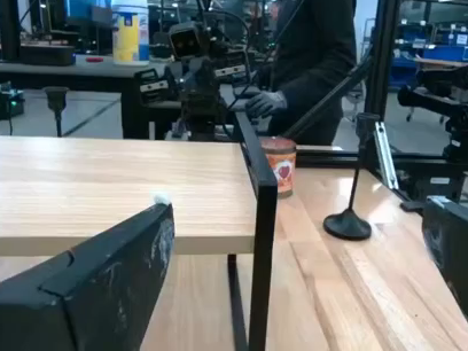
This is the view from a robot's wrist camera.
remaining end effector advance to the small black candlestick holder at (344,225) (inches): 14
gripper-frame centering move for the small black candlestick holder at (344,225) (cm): right: 11, down: 23
